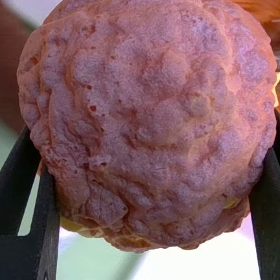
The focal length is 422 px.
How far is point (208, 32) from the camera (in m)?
0.085
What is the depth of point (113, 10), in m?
0.090
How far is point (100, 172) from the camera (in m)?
0.089
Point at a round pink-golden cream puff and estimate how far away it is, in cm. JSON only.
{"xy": [149, 107], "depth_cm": 8.2}
